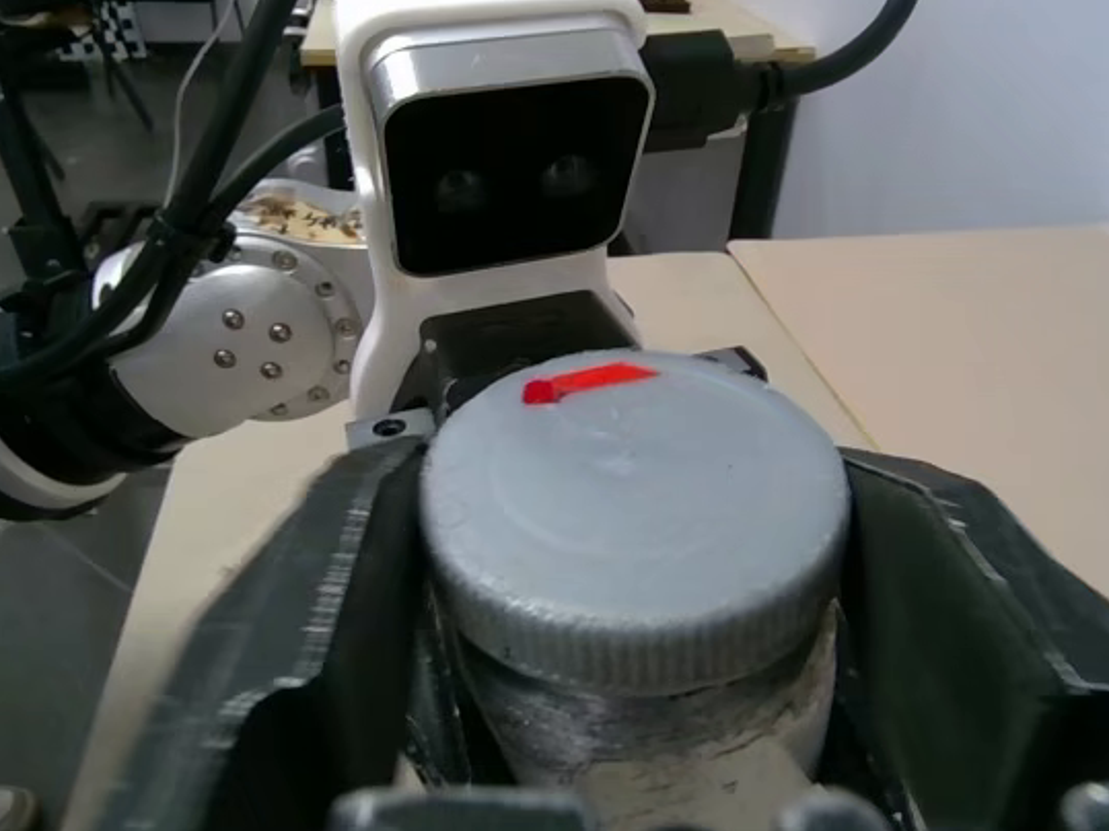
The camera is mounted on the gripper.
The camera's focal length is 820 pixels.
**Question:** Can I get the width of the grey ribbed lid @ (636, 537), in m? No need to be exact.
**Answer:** 0.04m

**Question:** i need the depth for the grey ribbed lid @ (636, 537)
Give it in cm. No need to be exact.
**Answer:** 8cm

